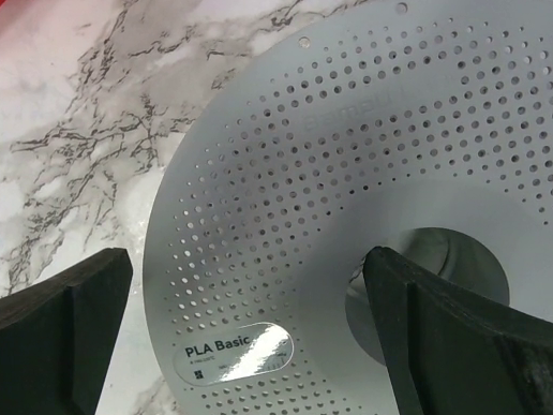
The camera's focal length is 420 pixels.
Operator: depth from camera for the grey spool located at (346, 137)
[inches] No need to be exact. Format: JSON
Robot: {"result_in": 5}
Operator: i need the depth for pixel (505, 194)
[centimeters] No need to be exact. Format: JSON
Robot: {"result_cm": 13}
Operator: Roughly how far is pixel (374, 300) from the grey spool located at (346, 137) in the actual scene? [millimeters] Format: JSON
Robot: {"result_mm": 54}
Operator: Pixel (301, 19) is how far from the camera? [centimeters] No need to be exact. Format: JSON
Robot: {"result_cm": 19}
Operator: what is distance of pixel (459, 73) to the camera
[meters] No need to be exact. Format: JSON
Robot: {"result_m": 0.13}
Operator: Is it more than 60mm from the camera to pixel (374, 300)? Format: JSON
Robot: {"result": true}
